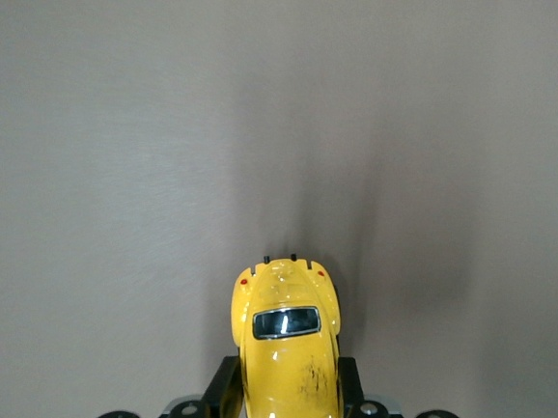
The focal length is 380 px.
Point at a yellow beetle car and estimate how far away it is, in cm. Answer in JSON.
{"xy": [286, 319], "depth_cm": 14.2}
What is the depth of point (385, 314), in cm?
21.0
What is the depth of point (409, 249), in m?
0.208
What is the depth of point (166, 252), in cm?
19.1
